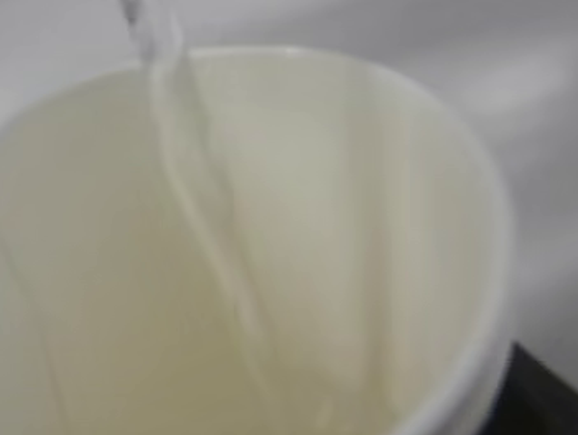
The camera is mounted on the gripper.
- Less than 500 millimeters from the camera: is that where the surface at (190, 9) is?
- yes
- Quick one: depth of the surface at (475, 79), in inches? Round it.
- I'd estimate 10 inches.
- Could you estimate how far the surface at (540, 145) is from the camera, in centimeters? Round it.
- 24 centimeters or so.
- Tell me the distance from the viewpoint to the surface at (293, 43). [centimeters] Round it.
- I'd estimate 30 centimeters.
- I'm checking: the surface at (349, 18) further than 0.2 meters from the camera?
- yes
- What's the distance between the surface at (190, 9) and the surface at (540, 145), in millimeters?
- ~165 millimeters
